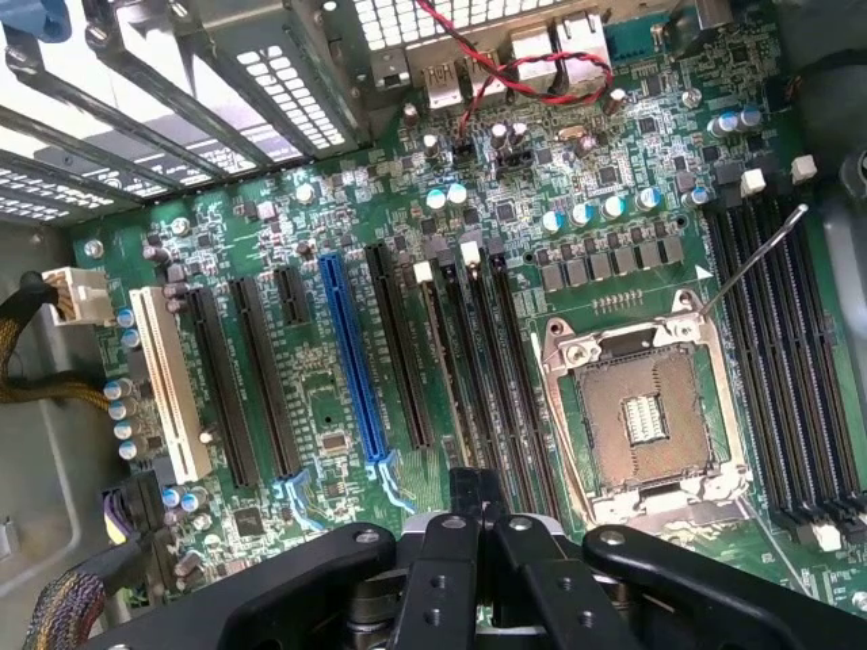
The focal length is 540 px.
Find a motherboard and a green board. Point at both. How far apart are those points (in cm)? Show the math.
Motherboard: pixel (347, 328), depth ≈ 22.6 cm
Green board: pixel (371, 190), depth ≈ 23.4 cm
Offset in the image plane ≈ 6.1 cm
Depth offset = 23.4 − 22.6 = 0.8 cm
Distance = √(offset in the image plane² + depth offset²) = √(6.1² + 0.8²) = 6.2 cm
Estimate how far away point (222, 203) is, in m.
0.24
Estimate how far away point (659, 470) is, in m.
0.23
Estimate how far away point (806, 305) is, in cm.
22.1
